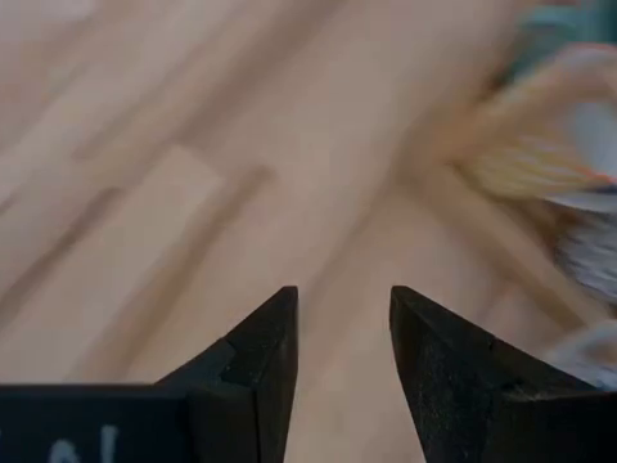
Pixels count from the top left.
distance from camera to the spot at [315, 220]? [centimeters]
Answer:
Roughly 30.4 cm.
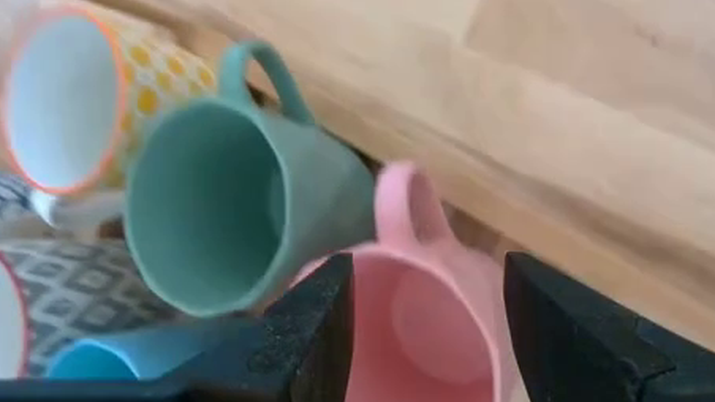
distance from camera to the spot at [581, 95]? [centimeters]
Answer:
Roughly 23.7 cm.
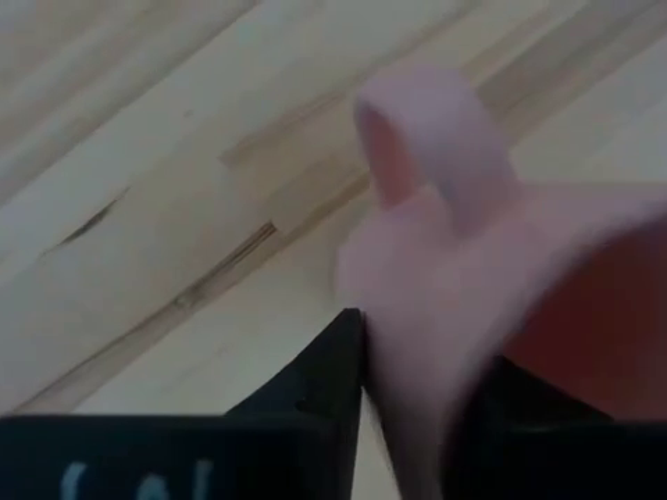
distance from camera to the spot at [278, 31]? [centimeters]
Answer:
Roughly 15.4 cm.
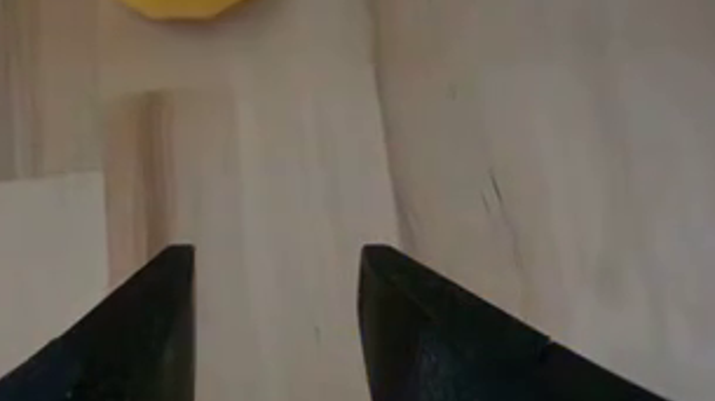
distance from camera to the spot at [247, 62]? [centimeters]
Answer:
Roughly 25.5 cm.
